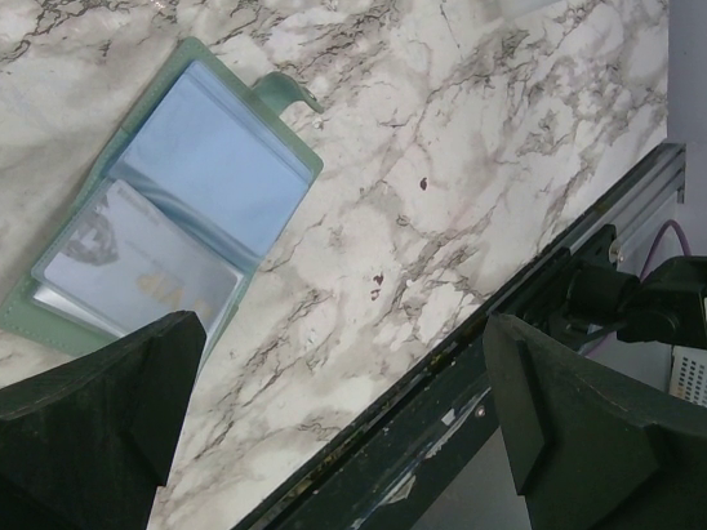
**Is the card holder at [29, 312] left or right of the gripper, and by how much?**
left 135 mm

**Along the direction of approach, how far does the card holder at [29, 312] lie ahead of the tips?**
about 38 mm

